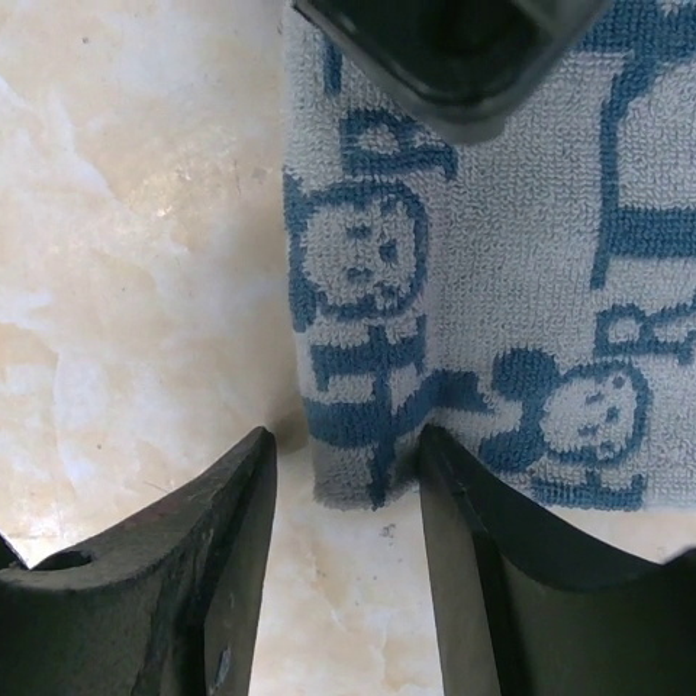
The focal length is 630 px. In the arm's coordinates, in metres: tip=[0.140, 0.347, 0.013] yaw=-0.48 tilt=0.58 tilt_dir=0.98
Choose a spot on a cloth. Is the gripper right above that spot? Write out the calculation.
Cloth: pixel (653, 289)
Spot straight below the gripper: (349, 438)
Offset right in the image ≈ 0.062 m
Offset up in the image ≈ 0.039 m
Image right, in the arm's axes = (cos(yaw), sin(yaw)) = (cos(-0.48), sin(-0.48)) = (0.887, -0.462)
Image up, in the arm's axes = (-sin(yaw), cos(yaw)) = (0.462, 0.887)
Move = offset right · image right + offset up · image up = 0.062 · (0.887, -0.462) + 0.039 · (0.462, 0.887) = (0.073, 0.006) m
Target = tip + move = (0.140, 0.347) + (0.073, 0.006) = (0.213, 0.353) m
Distance to move = √(0.073² + 0.006²) = 0.073 m
Lined up (within 0.02 m)? 0.073 ≥ 0.02, so no
